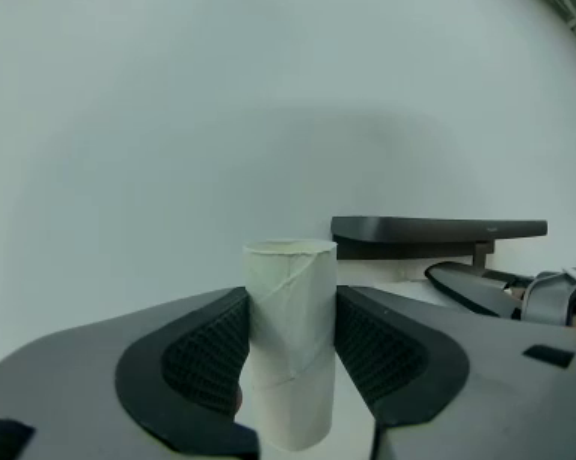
(1) Please tell me the depth of the empty brown cardboard tube near 290,300 as seen from the camera.
[A] 2.2 in
[B] 5.1 in
[C] 3.4 in
[D] 7.7 in
Solution: C
(2) does the surface at 412,211 sit closer to the lens than the surface at 136,238 does
[A] Yes
[B] No
Solution: B
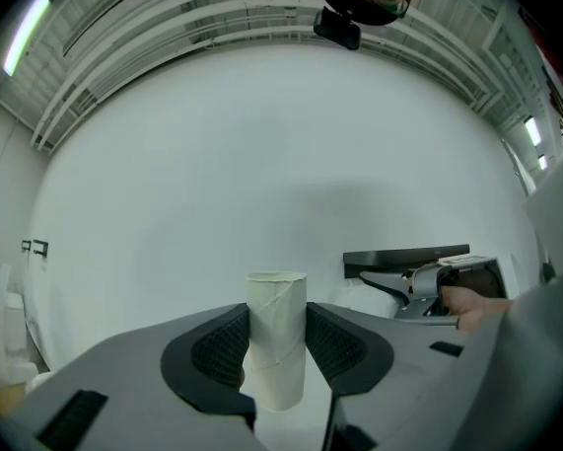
(3) Please tell me the depth of the empty cardboard tube near 276,331 as seen from the camera.
[A] 4.7 in
[B] 2.9 in
Solution: B
(4) does the surface at 235,153 sit closer to the lens than the surface at 242,228 does
[A] No
[B] Yes
Solution: A
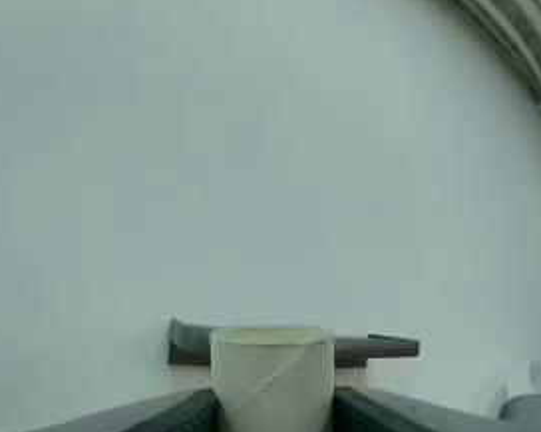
(5) Please tell me the depth of the surface at 209,285 as seen from the camera.
[A] 13.1 in
[B] 6.4 in
[C] 3.2 in
Solution: A
(6) does the surface at 372,423 sit closer to the lens than the surface at 267,275 does
[A] No
[B] Yes
Solution: B
